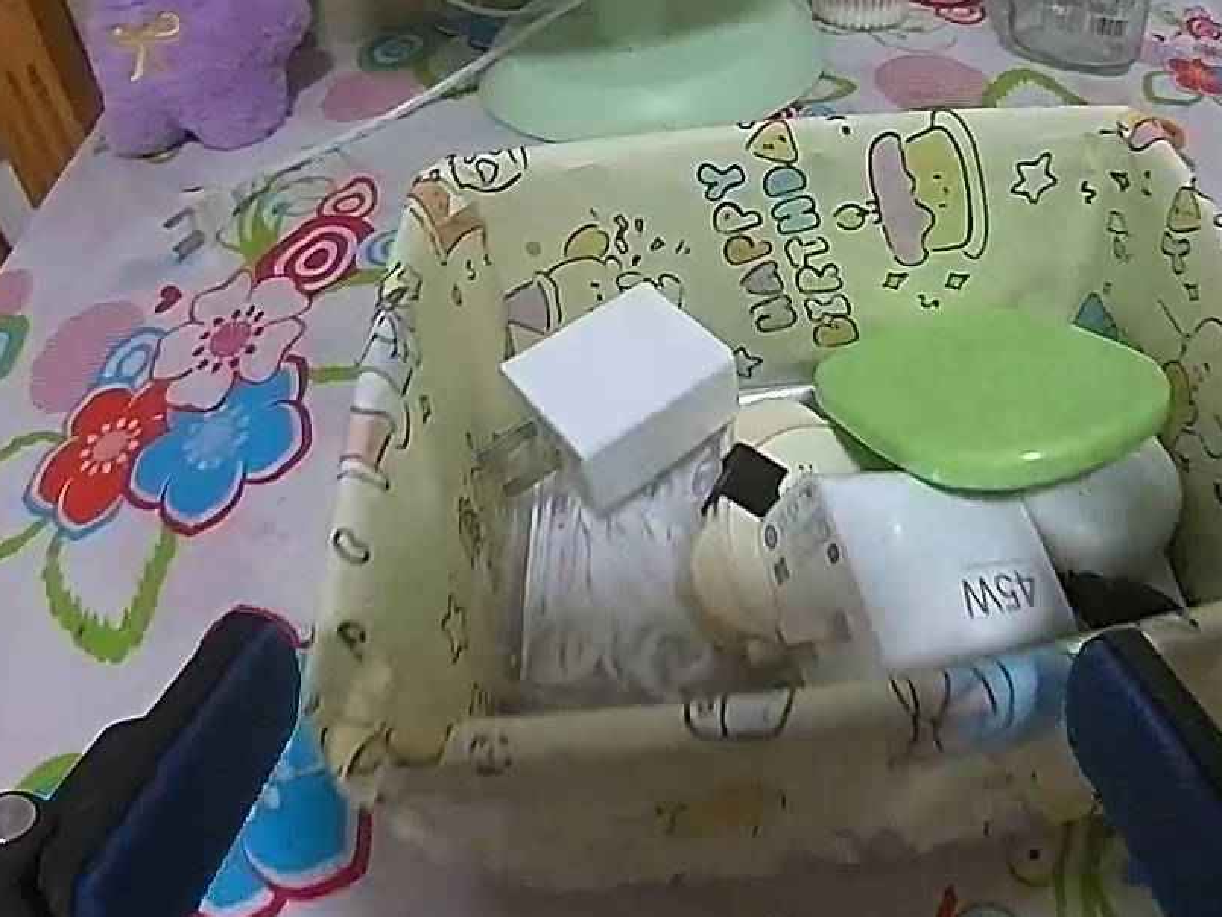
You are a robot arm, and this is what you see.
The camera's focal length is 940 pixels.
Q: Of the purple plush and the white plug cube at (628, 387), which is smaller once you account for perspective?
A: white plug cube
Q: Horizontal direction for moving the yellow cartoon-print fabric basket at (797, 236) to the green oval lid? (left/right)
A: right
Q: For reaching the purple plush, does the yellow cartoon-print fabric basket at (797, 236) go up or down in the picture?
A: up
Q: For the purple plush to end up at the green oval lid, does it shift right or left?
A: right
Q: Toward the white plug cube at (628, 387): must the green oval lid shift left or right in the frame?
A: left
